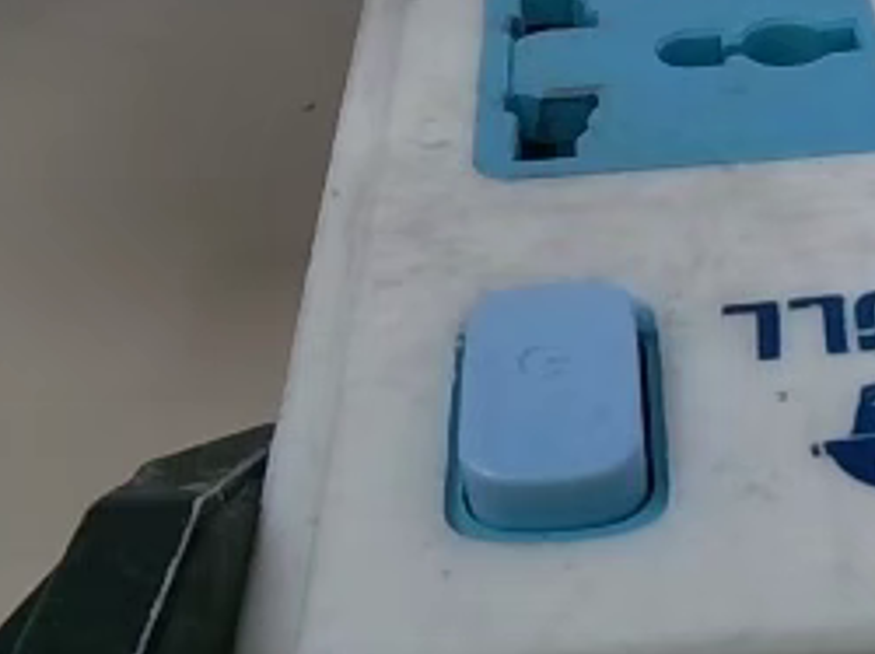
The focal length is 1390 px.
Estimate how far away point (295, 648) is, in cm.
7.1
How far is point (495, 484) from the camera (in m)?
0.075
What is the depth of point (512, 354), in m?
0.082
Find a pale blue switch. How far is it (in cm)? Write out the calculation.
Pixel: (551, 417)
Edges: (460, 407), (645, 407)
Size in pixels = 645 - 460 = 185 px
Physical size ≈ 1.1 cm
Distance = focal length · physical size / size in pixels = 1390 · 1.1 / 185 = 8.3 cm
